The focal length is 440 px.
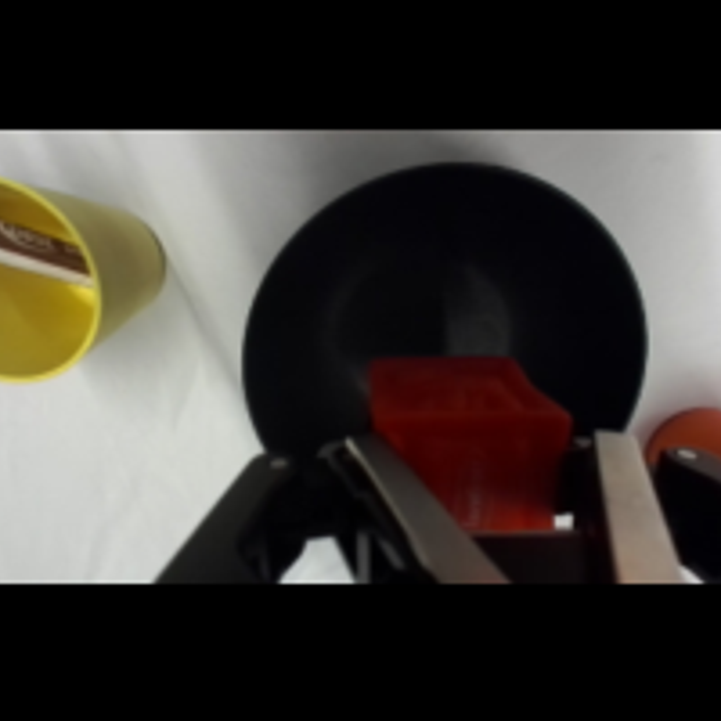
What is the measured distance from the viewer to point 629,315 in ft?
0.614

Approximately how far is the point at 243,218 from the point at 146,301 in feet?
0.222

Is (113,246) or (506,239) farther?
(506,239)

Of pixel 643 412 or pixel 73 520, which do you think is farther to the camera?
pixel 73 520

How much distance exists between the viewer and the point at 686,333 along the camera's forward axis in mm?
247

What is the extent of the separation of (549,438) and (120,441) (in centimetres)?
25.8

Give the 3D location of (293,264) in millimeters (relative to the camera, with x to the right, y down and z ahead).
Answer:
(-29, -42, 192)

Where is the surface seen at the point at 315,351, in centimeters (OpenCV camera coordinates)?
(-2.5, -0.5, 24.3)

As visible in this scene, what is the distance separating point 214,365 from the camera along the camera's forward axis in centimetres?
26.0

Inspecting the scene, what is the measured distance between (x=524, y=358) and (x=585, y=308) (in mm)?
48

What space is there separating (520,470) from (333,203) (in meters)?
0.118

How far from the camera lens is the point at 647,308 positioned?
0.798ft

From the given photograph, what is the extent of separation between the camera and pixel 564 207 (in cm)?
17.4

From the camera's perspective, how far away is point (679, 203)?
0.228 metres

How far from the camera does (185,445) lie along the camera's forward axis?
0.902 feet

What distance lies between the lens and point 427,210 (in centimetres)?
20.9

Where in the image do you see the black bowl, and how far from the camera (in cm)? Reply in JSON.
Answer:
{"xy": [445, 250], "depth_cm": 23.4}

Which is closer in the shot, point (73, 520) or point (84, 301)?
point (84, 301)
